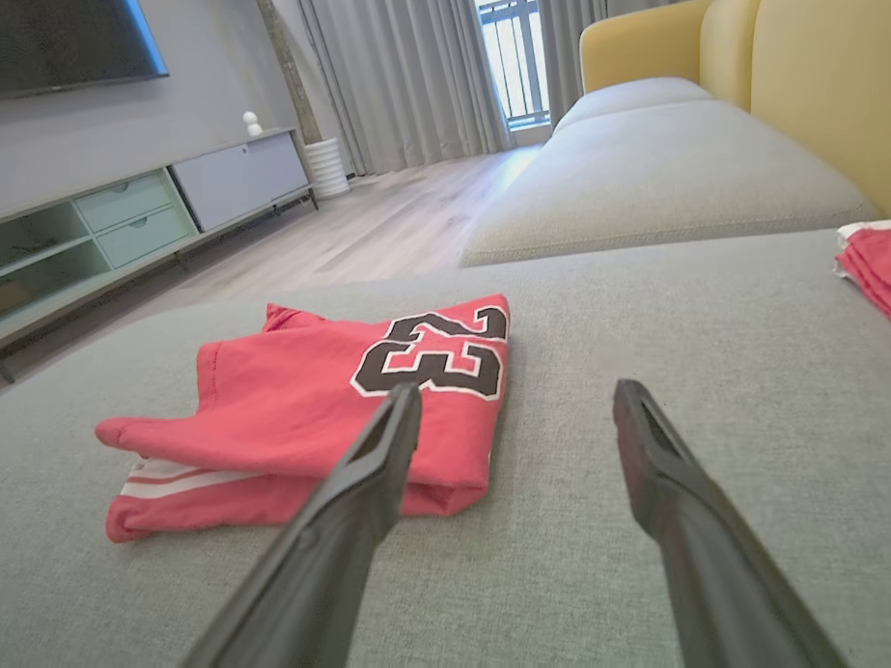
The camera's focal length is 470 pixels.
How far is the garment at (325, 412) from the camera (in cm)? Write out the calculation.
Physical span ≈ 21.5 cm
Edges: (95, 431), (504, 398)
Span in the image = √((504 - 95)² + (431 - 398)²) = 410 px
Distance from the camera = focal length · physical span / span in the image = 470 · 21.5 / 410 = 24.6 cm
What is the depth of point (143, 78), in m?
2.199
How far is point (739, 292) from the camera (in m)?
0.318
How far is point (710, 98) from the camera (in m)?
1.455
